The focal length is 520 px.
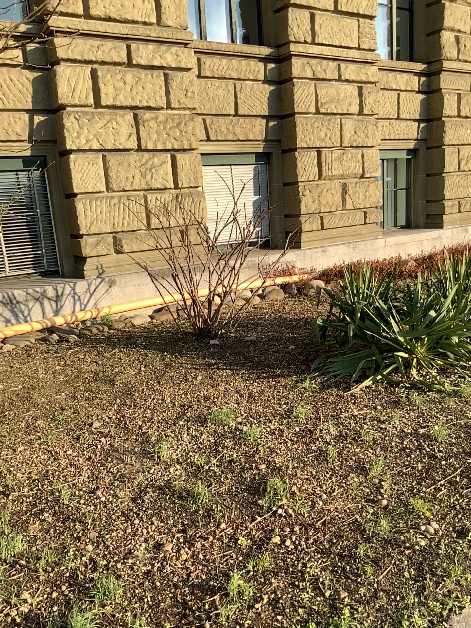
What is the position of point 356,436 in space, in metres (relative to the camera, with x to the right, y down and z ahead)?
(0.72, 0.77, 3.11)

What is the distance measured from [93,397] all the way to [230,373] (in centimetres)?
109

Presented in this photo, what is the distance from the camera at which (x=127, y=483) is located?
8.94ft

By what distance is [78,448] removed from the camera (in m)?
3.08

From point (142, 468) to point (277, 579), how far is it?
1.09 m

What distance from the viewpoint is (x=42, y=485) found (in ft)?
8.86

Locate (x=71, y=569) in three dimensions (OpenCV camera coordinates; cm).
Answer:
(-66, 106, 210)

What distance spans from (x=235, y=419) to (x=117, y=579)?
4.83ft

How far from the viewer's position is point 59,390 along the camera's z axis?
3.92 meters

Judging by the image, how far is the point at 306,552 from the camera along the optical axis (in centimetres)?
217

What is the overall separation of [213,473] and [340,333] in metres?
2.11

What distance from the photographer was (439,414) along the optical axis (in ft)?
10.8

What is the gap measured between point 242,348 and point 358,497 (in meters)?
2.42

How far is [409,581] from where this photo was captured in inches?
78.0

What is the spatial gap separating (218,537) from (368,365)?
2.18 metres

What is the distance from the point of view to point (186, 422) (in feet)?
11.1

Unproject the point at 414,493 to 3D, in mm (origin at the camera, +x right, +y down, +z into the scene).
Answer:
(884, 913, 2553)

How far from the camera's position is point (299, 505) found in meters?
2.48

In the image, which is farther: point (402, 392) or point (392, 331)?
point (392, 331)
